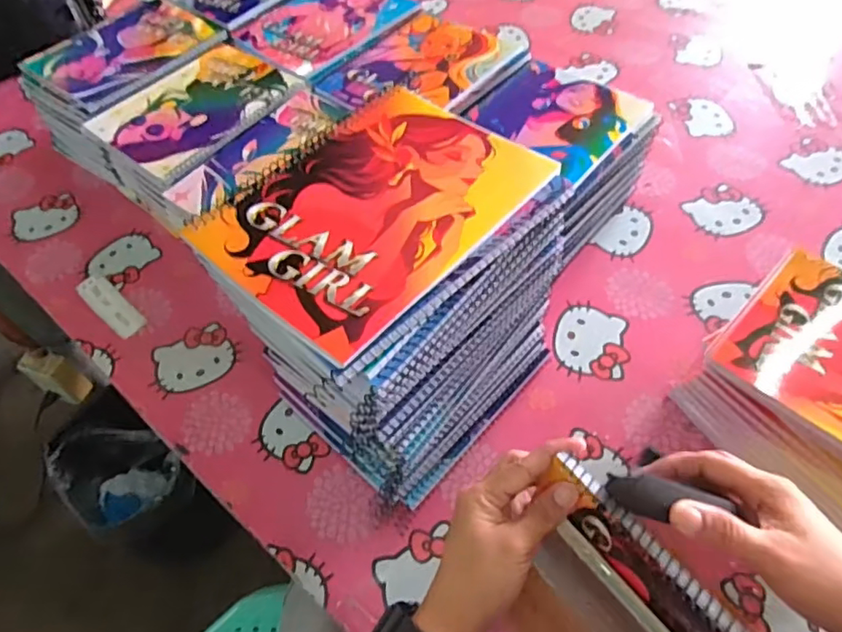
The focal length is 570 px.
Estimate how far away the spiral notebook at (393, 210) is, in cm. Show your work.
Endpoints: (183, 238), (559, 165)
Real size ≈ 24.3 cm
Size in pixels = √((559 − 183)² + (238 − 165)²) = 383 px
Depth = focal length × real size ÷ size in pixels = 570 × 24.3 ÷ 383 = 36.2 cm
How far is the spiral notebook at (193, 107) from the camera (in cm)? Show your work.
Endpoints: (115, 168), (264, 61)
Real size ≈ 20.4 cm
Size in pixels = √((264 − 115)² + (168 − 61)²) = 183 px
Depth = focal length × real size ÷ size in pixels = 570 × 20.4 ÷ 183 = 63.5 cm
